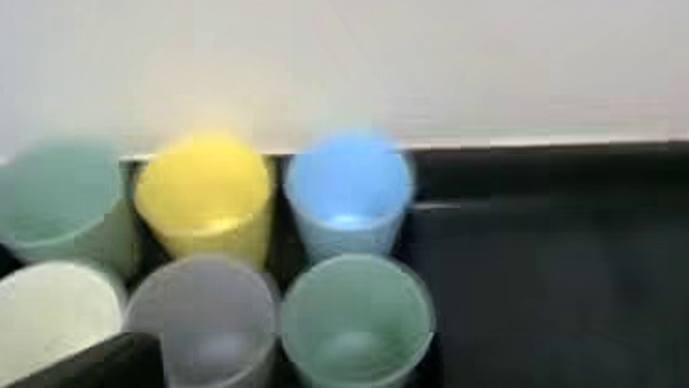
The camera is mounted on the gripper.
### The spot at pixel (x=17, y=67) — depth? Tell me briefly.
0.376 m or so.

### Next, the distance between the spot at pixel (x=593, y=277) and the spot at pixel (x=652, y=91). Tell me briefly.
0.143 m

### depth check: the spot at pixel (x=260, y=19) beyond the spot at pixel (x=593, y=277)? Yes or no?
No

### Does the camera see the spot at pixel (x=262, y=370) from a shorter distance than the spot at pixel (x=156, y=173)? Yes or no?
Yes

